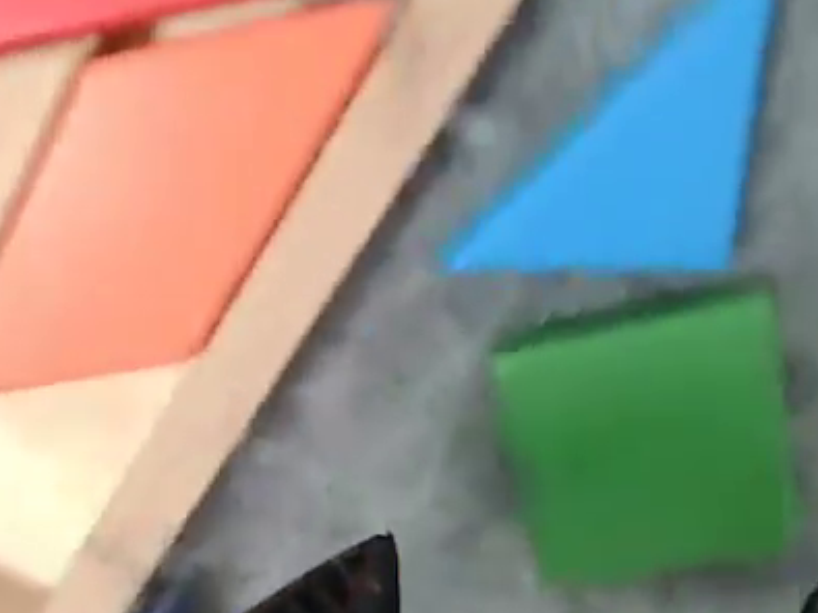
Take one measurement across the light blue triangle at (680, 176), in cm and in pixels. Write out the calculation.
Real size ≈ 2.1 cm
Opposite edges: (603, 100), (736, 231)
Size in the image = sqrt((736 - 603)^2 + (231 - 100)^2) = 187 px
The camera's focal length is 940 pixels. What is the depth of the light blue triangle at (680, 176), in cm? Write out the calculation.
Depth = focal length * real size / size in the image = 940 * 2.1 / 187 = 10.6 cm
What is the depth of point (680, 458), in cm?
12.2
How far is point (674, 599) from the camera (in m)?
0.139
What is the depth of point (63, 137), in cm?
10.8
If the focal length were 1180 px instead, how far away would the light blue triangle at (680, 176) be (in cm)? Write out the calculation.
Depth = focal length * real size / size in the image = 1180 * 2.1 / 187 = 13.3 cm
